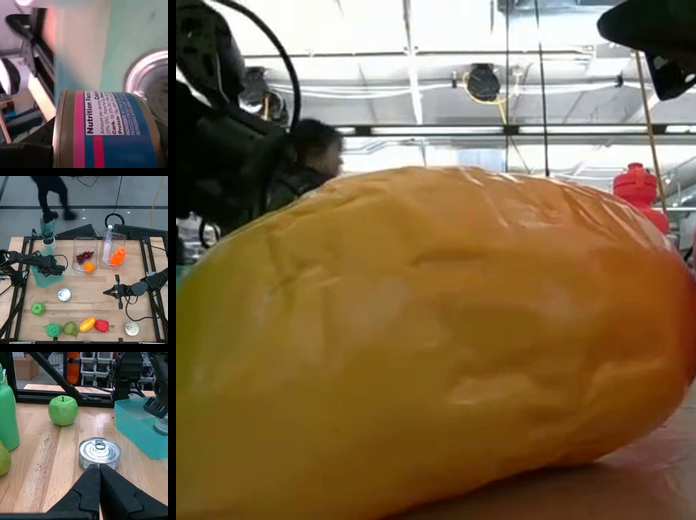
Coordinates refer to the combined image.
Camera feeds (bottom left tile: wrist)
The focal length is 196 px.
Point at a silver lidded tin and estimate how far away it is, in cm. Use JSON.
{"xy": [99, 452], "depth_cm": 38.9}
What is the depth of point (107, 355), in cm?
214.1
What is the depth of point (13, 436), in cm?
42.0
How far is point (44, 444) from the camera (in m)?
0.457
